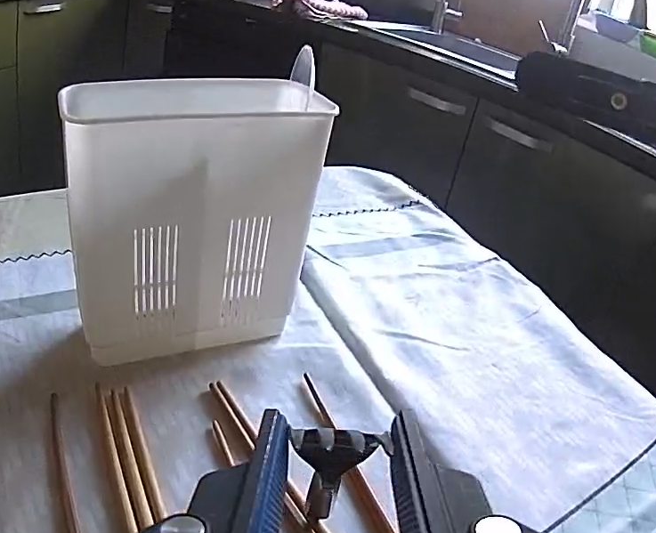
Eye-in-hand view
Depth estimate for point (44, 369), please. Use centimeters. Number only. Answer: 29.7
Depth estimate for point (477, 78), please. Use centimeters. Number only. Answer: 94.3
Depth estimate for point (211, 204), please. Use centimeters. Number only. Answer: 28.0
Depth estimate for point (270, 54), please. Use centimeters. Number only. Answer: 126.1
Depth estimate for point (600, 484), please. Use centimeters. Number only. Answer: 29.8
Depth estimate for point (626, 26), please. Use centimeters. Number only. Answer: 118.4
